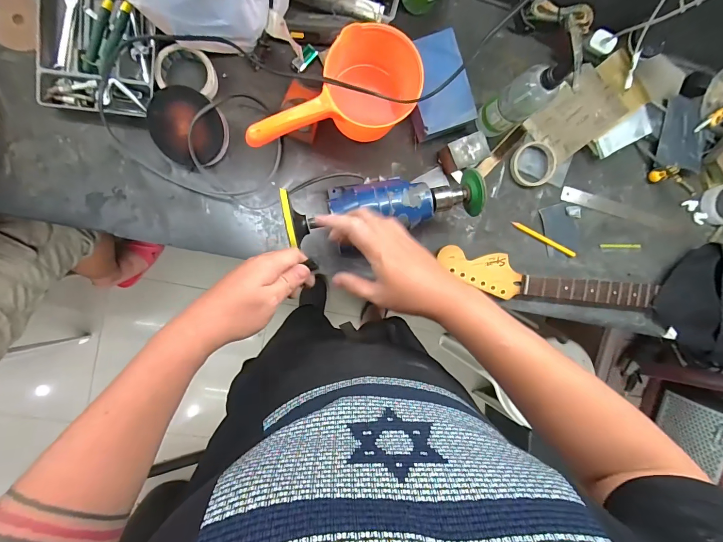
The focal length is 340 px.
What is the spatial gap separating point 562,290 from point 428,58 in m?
0.52

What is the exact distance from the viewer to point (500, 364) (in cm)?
36.8

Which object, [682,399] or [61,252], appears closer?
[61,252]

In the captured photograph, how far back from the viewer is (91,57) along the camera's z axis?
0.55 m

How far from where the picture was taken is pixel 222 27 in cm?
52.5

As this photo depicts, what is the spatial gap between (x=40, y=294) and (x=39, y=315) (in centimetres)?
59.9

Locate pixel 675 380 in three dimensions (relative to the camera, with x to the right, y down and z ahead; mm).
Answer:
(1056, 370, 1135)

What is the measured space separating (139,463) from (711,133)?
3.893 feet

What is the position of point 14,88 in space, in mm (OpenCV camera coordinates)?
(-568, -298, 552)

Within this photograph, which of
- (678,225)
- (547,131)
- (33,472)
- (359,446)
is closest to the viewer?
(359,446)

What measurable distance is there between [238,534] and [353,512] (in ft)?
0.20

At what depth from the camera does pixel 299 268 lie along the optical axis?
0.40 m

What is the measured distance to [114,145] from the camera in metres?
0.58

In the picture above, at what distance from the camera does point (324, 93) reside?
0.51 m

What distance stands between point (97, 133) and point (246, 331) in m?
0.50

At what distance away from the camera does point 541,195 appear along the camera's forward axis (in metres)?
0.71

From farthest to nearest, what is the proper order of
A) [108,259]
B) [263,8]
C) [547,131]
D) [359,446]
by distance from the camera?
[108,259] > [547,131] > [263,8] > [359,446]

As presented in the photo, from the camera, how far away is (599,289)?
709 millimetres

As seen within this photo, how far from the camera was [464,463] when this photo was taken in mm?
239

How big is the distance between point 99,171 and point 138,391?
47.0 centimetres

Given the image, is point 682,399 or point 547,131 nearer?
point 547,131

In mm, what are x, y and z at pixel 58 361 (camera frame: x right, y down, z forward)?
(-1200, 360, 1335)
